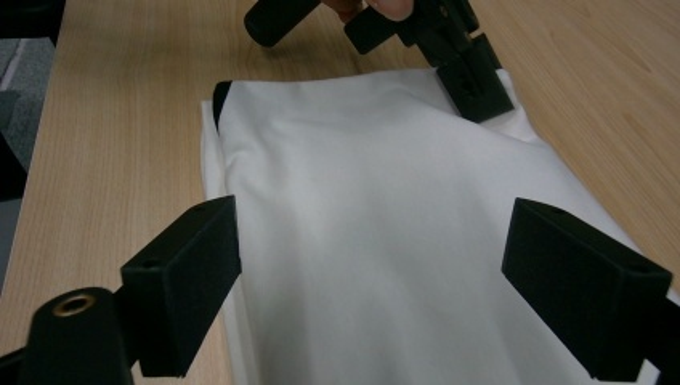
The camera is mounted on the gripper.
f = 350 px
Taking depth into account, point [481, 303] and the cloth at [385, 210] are 5.8 centimeters apart.
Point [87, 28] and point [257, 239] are 20.2 centimeters apart.
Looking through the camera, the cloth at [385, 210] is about 16.9 centimeters away.
